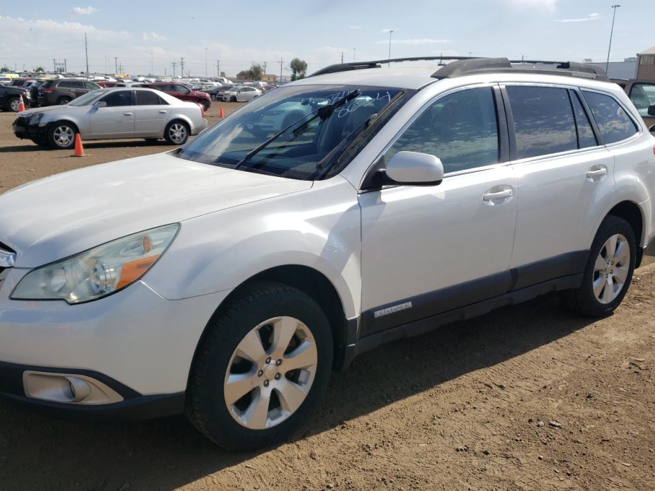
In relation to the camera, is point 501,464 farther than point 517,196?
No

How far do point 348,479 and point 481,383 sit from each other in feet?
4.34

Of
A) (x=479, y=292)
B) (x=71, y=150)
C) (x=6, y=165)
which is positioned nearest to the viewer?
(x=479, y=292)

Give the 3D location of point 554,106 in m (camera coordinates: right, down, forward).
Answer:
(1.55, -0.95, 4.57)

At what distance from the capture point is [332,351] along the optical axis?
3331mm

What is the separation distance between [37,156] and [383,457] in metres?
13.3

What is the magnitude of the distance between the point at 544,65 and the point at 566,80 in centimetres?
26

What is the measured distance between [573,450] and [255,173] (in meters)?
2.14

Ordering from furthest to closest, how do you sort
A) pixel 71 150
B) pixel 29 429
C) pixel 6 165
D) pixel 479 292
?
pixel 71 150
pixel 6 165
pixel 479 292
pixel 29 429

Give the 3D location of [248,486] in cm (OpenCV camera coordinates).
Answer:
(-35, 107, 295)

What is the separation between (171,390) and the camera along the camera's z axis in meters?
2.78

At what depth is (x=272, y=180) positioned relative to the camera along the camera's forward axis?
3.40 meters

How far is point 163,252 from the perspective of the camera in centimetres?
275

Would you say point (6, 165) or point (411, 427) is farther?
point (6, 165)

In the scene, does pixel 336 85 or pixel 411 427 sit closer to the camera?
pixel 411 427

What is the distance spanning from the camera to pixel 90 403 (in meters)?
2.70

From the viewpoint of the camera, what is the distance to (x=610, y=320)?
16.8ft

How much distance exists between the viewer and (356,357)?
14.1 feet

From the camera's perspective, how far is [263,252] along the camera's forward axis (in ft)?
9.68

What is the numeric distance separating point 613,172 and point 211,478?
3.48m

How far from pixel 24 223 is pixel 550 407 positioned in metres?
2.93

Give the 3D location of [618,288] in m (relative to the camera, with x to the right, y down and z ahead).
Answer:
(2.22, 0.33, 5.15)

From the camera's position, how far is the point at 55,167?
40.8 feet
